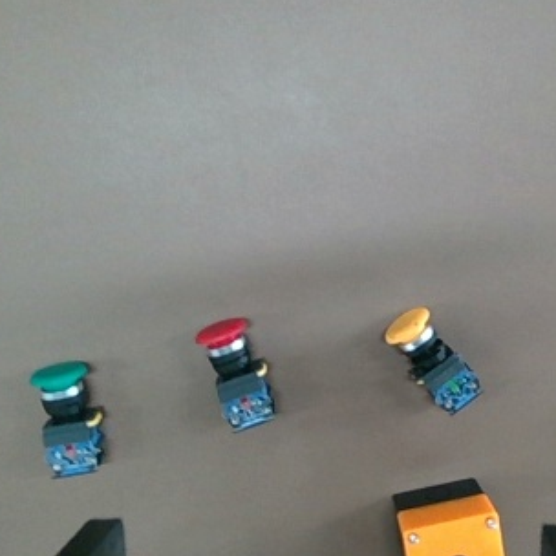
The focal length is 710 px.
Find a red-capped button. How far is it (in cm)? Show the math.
Pixel: (225, 331)
Endpoints: (198, 341), (247, 325)
Span in pixels = √((247 − 198)² + (341 − 325)²) = 52 px
Physical span ≈ 3.7 cm
Distance from the camera = focal length × physical span / span in pixels = 710 × 3.7 / 52 = 50.5 cm
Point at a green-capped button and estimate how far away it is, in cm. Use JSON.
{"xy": [55, 377], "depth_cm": 50.5}
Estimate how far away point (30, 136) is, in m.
0.498
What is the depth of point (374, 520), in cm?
57.8
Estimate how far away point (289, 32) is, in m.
0.509
